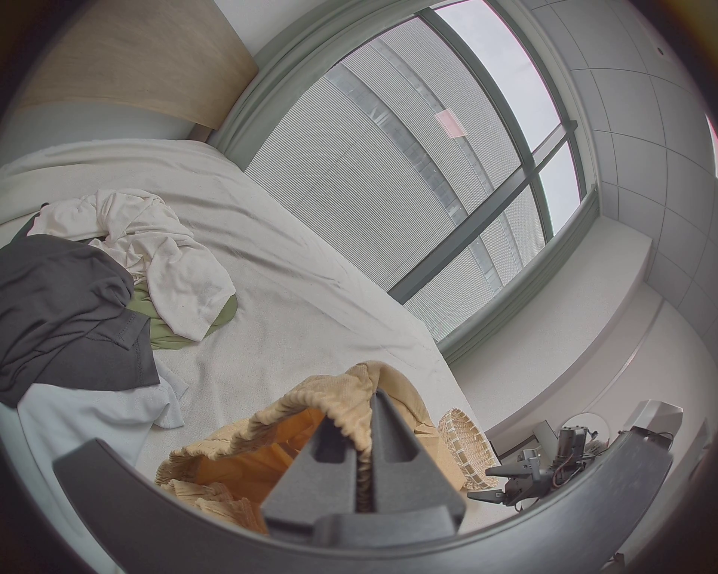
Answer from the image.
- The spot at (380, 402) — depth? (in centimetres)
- 7.4 cm
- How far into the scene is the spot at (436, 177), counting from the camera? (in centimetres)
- 114.8 cm
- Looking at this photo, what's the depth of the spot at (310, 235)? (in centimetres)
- 96.8 cm
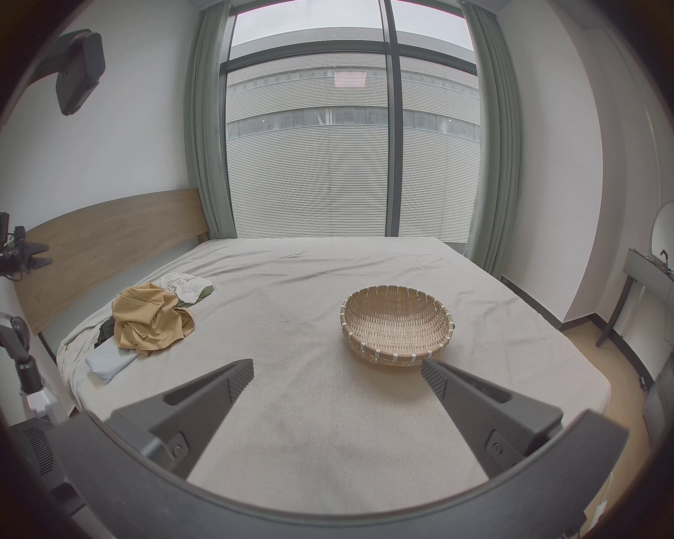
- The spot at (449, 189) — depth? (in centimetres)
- 123.1 cm
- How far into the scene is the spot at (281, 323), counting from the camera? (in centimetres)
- 50.1 cm
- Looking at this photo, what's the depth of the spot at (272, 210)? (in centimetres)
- 145.8 cm
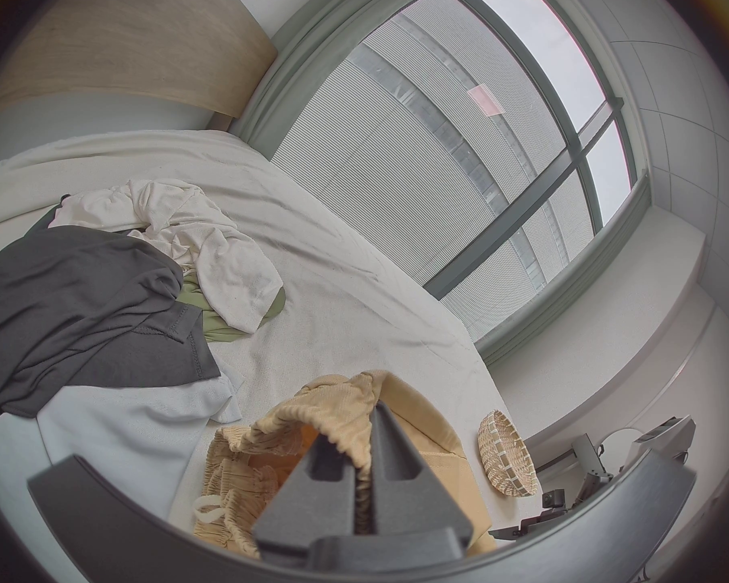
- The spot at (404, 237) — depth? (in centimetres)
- 131.6 cm
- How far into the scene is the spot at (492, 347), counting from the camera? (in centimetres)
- 162.6 cm
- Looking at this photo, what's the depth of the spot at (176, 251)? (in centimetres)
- 20.2 cm
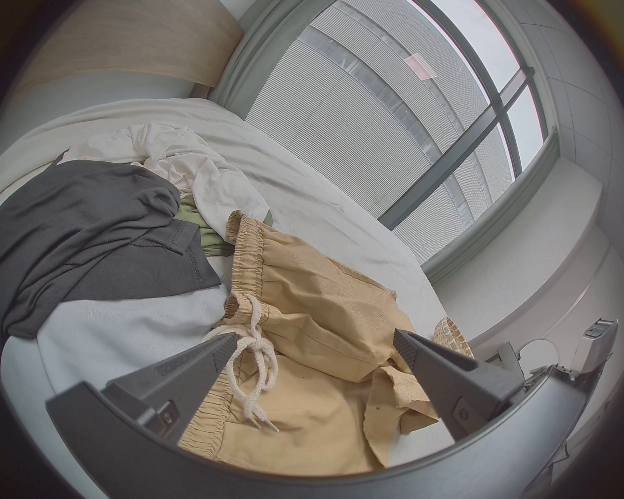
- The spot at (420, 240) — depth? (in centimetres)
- 156.2 cm
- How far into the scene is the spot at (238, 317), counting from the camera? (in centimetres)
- 12.5 cm
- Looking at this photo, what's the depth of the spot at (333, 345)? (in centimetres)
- 15.6 cm
